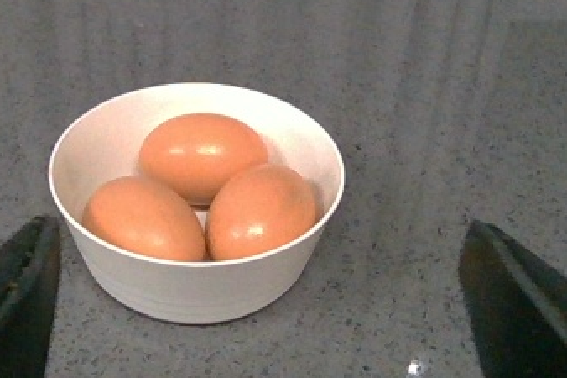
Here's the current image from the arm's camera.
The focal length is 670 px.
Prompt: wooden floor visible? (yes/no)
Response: No

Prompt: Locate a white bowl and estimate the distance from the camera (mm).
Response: (x=198, y=274), 229 mm

